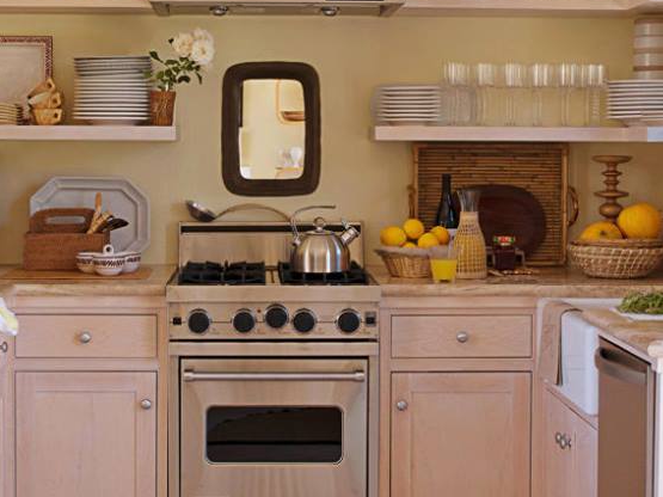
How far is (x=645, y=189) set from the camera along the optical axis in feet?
15.1

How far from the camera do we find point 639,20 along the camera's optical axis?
14.4 ft

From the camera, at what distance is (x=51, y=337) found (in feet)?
12.8

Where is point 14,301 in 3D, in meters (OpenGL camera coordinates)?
(-1.00, -0.17, -3.89)

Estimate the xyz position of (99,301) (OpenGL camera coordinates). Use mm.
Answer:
(-734, -168, -3901)

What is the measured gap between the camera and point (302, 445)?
154 inches

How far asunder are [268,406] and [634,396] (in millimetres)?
1258

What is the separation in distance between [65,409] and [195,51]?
1.28 metres

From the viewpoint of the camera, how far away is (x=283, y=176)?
451cm

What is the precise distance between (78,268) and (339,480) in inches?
44.9

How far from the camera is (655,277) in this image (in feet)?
13.8

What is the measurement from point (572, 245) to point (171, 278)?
4.50 feet

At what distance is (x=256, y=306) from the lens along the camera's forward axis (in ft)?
12.7

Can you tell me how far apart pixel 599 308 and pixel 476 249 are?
0.69 metres

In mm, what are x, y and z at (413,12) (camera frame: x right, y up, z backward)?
(294, 843, -4402)

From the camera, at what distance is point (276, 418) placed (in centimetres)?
388

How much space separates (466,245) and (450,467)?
0.73m

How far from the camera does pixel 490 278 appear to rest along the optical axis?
4144 millimetres
